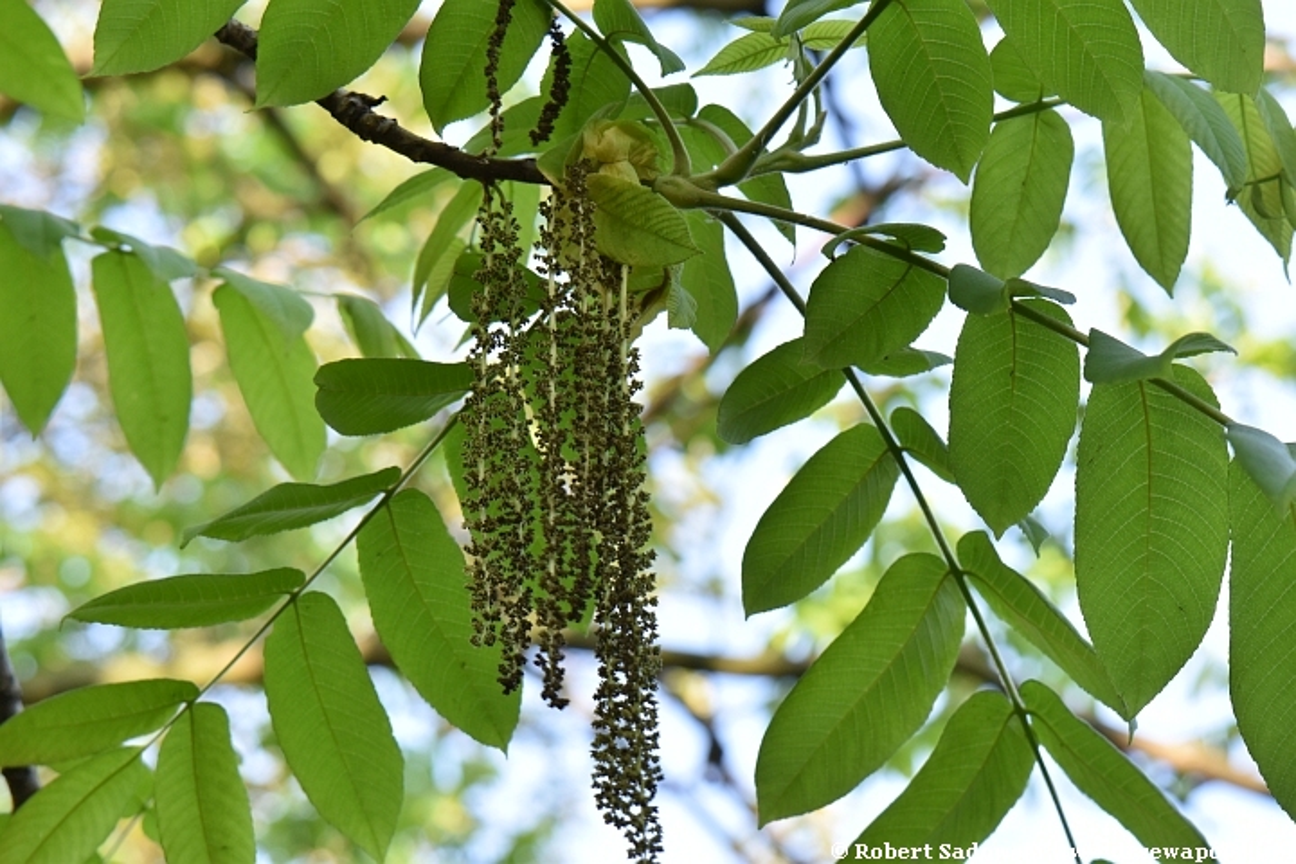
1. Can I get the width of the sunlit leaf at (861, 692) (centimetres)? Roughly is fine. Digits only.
4
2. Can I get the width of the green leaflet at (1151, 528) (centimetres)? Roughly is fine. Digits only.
4
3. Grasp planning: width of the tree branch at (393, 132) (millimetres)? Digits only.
8
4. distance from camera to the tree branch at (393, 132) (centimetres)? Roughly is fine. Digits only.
68
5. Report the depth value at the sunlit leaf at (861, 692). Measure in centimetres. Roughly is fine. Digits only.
70
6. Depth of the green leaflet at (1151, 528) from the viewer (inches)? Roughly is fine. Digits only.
24
